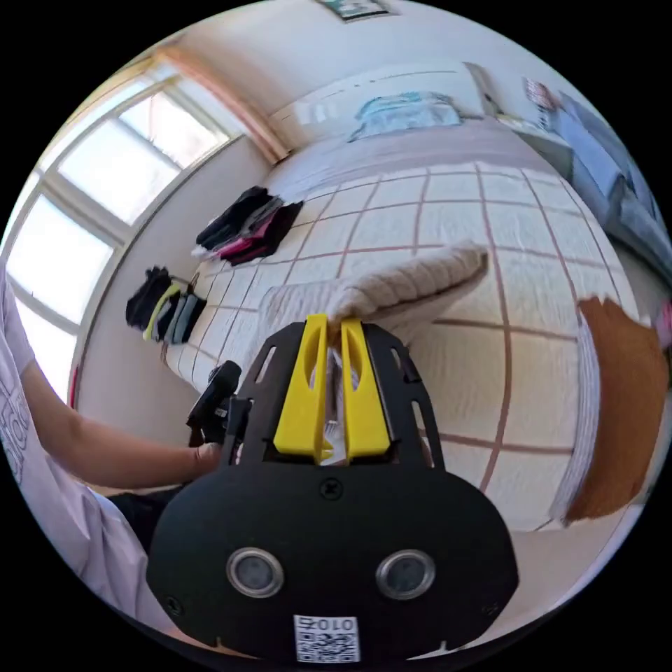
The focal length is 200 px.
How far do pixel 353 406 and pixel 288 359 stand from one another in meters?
0.036

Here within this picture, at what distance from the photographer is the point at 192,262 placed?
955 mm

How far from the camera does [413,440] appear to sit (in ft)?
0.201

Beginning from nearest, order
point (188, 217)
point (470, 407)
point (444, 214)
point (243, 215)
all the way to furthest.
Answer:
point (470, 407) → point (444, 214) → point (243, 215) → point (188, 217)

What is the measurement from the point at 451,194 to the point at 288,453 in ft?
1.956

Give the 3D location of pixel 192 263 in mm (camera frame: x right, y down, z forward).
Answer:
(-887, -489, 957)

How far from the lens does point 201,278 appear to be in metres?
0.844

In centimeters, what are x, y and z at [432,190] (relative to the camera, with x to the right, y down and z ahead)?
(25.9, -40.9, 39.1)

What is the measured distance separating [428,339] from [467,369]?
7.5 cm

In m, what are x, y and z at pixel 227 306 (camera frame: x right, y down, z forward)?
(-0.367, -0.124, 0.595)

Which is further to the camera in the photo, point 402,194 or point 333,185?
point 333,185

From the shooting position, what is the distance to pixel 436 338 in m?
0.279

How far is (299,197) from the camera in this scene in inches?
27.04

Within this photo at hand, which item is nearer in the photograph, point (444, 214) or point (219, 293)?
point (444, 214)

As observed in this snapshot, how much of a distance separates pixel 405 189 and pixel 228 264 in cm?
71.6

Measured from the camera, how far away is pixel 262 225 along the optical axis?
1.778ft

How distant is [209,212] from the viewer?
979 millimetres

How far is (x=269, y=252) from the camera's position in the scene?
575mm

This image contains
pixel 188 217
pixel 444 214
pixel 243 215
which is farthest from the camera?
pixel 188 217

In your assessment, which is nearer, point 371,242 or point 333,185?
point 371,242

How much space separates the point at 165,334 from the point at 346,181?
3.035 ft

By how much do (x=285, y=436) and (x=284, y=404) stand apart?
0.043 feet

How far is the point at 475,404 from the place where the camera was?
22.3 centimetres
